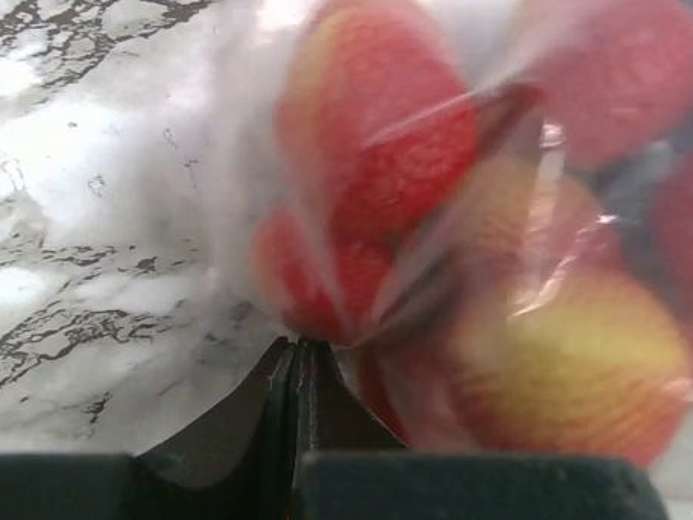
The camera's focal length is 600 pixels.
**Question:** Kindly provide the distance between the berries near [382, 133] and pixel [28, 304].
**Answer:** around 0.087 metres

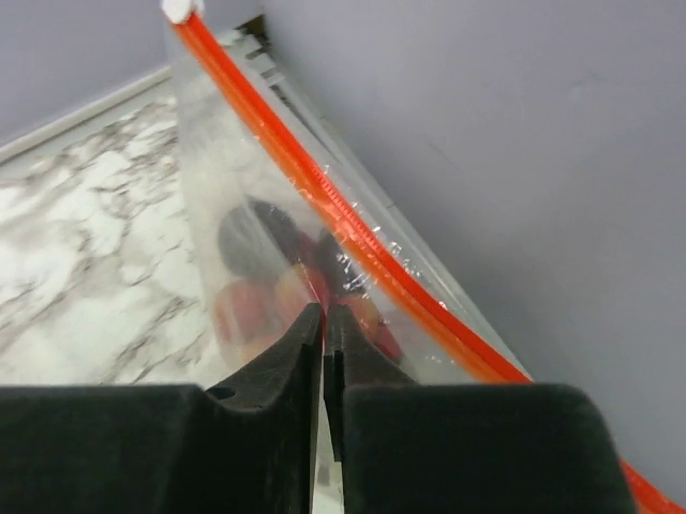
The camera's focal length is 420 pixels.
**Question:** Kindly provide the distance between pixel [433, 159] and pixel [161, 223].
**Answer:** around 0.235 metres

